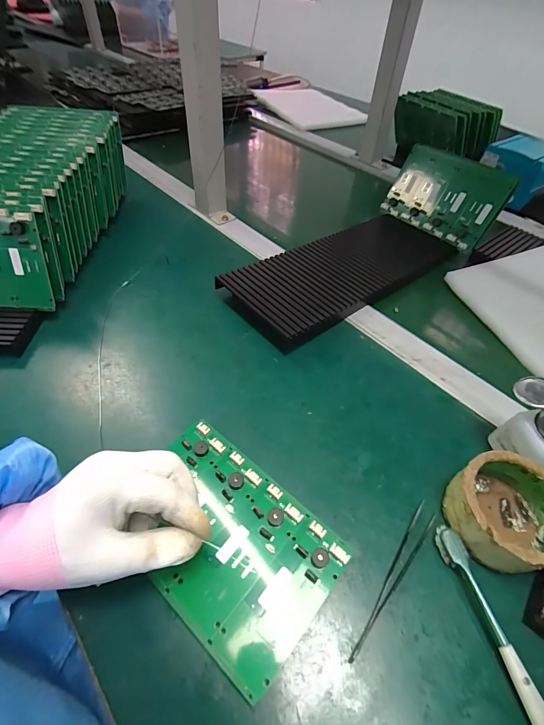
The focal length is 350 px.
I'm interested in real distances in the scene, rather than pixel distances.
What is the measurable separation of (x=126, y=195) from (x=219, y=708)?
728 millimetres

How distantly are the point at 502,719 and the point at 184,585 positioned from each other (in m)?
0.227

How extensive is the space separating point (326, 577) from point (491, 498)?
0.169 metres

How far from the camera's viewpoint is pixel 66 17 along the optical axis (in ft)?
5.747

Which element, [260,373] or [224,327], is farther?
[224,327]

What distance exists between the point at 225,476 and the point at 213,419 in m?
0.068

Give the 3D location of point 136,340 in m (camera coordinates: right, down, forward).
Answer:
(-0.169, -0.027, 0.437)

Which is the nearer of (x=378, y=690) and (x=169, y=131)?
(x=378, y=690)

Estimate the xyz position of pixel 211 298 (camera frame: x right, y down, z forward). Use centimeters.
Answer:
(-8.4, -8.9, 48.8)

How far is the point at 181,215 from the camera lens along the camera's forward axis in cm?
63.2

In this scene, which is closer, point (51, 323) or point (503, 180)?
point (51, 323)

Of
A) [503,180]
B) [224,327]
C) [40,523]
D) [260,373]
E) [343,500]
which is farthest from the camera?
[503,180]

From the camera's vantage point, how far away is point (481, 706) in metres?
0.232

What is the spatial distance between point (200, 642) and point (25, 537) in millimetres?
138

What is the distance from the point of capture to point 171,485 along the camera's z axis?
230 millimetres

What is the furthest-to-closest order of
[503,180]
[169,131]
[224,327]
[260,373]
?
1. [169,131]
2. [503,180]
3. [224,327]
4. [260,373]

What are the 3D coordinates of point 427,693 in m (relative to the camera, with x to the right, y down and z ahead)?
(0.104, 0.221, 0.234)

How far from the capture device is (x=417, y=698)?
9.16 inches

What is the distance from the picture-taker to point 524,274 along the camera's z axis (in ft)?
1.639

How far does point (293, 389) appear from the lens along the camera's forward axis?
1.284ft

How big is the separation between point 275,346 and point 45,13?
2580 millimetres

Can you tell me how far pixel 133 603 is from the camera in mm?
259

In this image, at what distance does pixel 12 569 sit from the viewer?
0.200 metres
